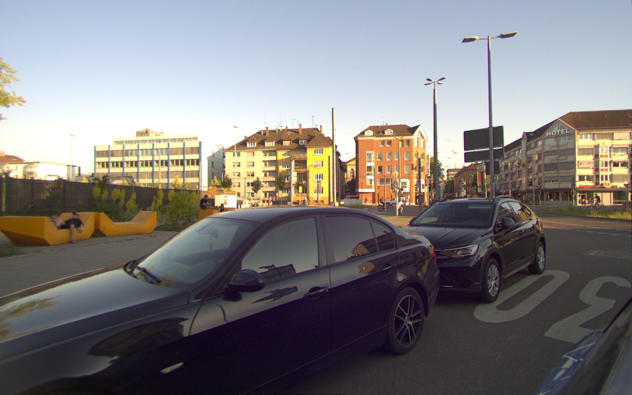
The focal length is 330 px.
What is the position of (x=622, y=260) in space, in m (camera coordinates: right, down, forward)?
(6.84, 1.42, 7.19)

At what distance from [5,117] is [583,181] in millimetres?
97272

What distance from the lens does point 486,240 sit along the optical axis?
465 cm

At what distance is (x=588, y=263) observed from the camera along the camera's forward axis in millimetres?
7096

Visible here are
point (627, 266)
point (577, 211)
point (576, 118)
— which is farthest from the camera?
point (576, 118)

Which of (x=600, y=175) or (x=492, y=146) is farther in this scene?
(x=600, y=175)

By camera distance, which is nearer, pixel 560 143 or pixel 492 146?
pixel 492 146

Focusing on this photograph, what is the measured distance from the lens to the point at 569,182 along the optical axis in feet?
245

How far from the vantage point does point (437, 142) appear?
3639 centimetres

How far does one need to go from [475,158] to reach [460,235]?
503 inches

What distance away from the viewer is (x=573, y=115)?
253 feet

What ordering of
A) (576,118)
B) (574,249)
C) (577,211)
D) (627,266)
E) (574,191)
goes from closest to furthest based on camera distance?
1. (627,266)
2. (574,249)
3. (577,211)
4. (574,191)
5. (576,118)

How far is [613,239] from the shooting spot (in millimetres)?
11158

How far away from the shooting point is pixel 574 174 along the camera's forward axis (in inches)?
2913

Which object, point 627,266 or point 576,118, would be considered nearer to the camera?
point 627,266

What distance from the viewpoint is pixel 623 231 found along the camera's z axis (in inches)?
536

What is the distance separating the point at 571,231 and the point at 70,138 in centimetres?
5398

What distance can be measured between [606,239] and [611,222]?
9342 mm

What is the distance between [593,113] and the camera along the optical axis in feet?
253

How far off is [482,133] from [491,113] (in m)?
0.93

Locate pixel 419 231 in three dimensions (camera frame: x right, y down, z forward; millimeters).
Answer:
(1340, 457, 4082)

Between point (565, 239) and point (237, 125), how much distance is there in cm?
3470

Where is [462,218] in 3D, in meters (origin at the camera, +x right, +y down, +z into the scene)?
(3.10, 0.49, 6.71)
